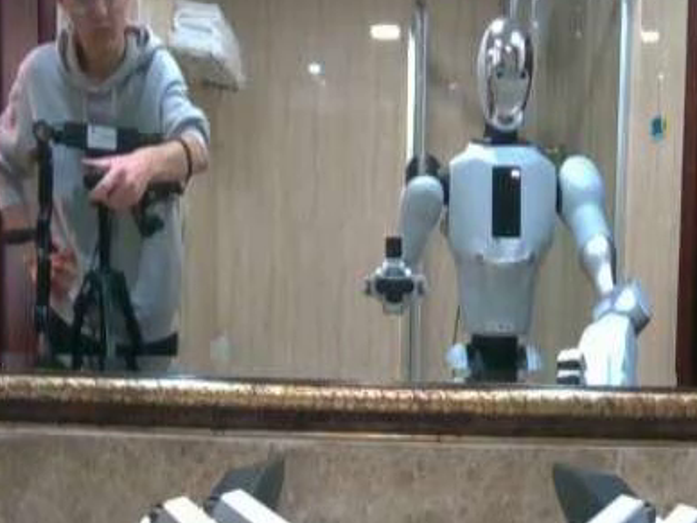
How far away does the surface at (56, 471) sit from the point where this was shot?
About 66 cm
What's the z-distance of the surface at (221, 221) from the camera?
About 216 cm
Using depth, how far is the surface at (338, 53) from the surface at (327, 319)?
About 83 cm
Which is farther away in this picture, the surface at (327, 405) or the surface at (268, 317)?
The surface at (268, 317)
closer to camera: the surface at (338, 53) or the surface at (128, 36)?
The surface at (128, 36)
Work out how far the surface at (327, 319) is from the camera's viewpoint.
About 213 cm
